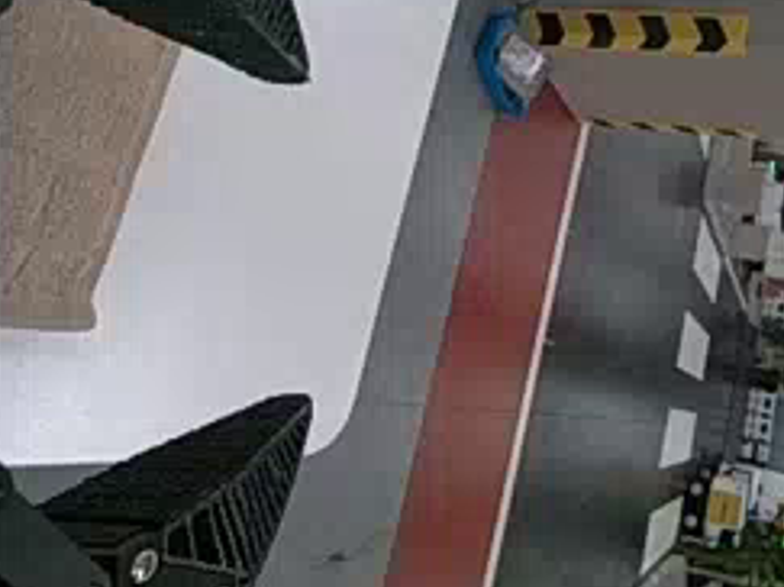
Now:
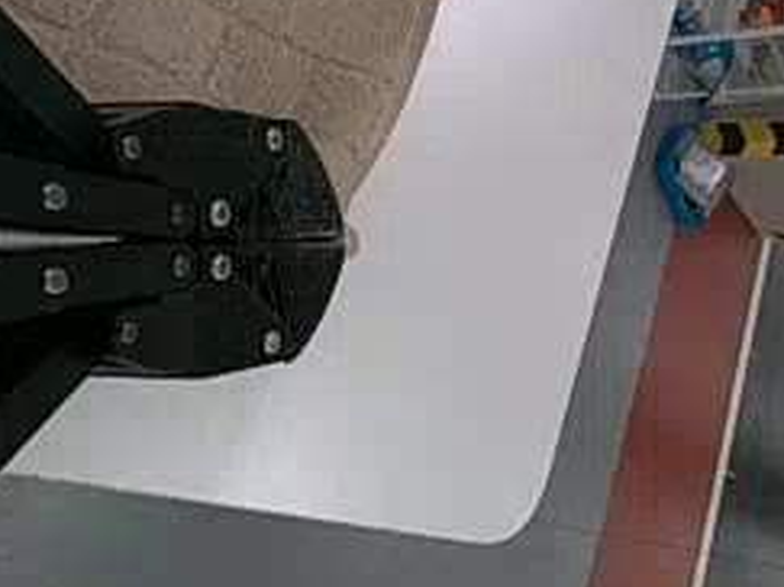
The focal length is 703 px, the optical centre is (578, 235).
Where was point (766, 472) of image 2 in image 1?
[582, 335]
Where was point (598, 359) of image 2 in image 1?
[420, 246]
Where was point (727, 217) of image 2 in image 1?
[547, 105]
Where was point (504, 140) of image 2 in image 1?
[302, 131]
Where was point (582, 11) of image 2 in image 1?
[371, 2]
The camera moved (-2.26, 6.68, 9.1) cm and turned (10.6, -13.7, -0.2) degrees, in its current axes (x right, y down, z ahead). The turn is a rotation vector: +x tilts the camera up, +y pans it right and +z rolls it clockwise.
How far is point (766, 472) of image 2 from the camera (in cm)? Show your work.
Match in image 1: (582, 335)
Lens distortion: small
Without the rotation = (582, 335) rotated by (-10.6, 13.7, 0.2) degrees = (758, 479)
Shift in x = 758 − 766 = -8 px, too small to triangulate
Depth by eye ≈ 335.4 cm
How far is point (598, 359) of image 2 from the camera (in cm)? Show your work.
Match in image 1: (420, 246)
Lens distortion: small
Without the rotation = (420, 246) rotated by (-10.6, 13.7, 0.2) degrees = (589, 376)
Shift in y = 376 − 359 = 17 px
Pixels from centre = 376 − 235 = 141 px
Depth = (focal length × move down − pixels from centre × move ahead) ÷ shift = (703 × 6.68 − 141 × 9.1) ÷ 17 = (4696.04 − 1283.1) ÷ 17 = 3412.94 ÷ 17 = 200.8 cm
